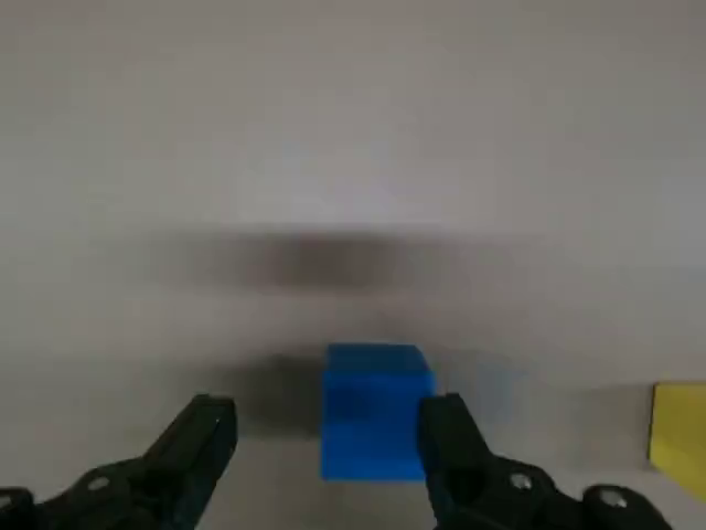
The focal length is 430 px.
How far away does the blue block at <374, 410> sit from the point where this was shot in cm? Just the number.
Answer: 18.4
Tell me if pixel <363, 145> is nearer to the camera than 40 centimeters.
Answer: Yes
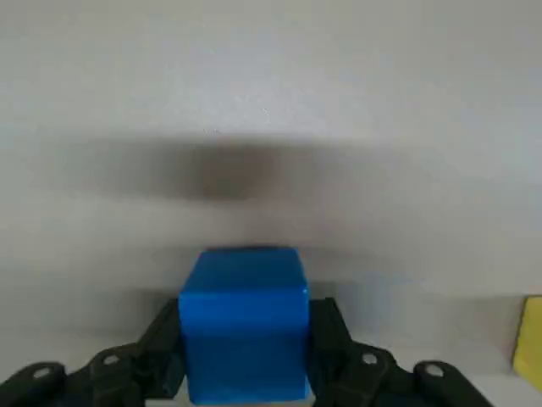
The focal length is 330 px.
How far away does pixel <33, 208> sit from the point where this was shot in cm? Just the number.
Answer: 16.3
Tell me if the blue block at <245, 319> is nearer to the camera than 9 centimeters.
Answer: No
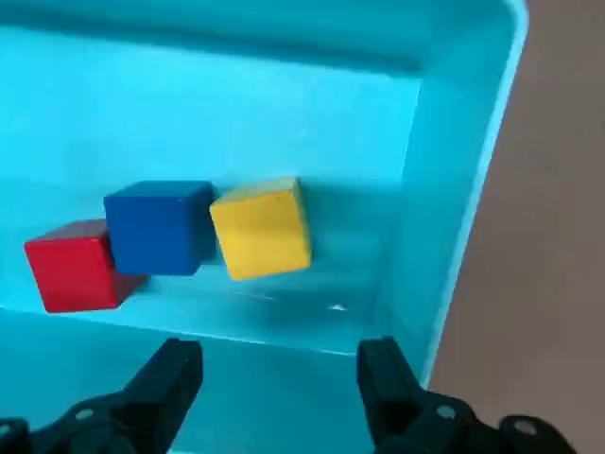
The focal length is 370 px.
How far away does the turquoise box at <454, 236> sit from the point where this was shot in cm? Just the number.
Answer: 16.1
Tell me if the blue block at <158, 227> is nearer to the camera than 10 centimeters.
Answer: No
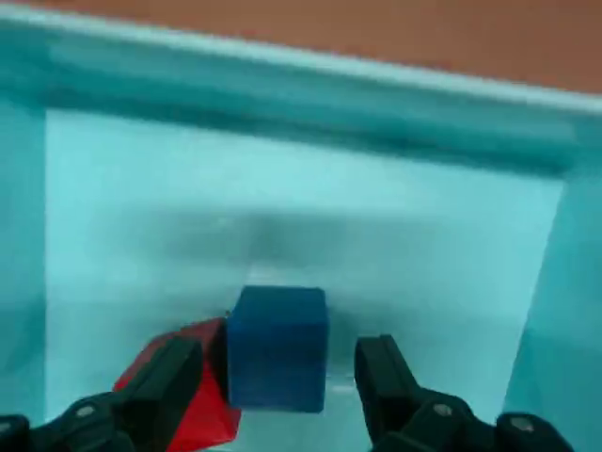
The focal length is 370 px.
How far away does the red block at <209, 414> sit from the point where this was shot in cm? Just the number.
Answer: 17.9
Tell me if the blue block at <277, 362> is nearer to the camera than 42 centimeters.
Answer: Yes
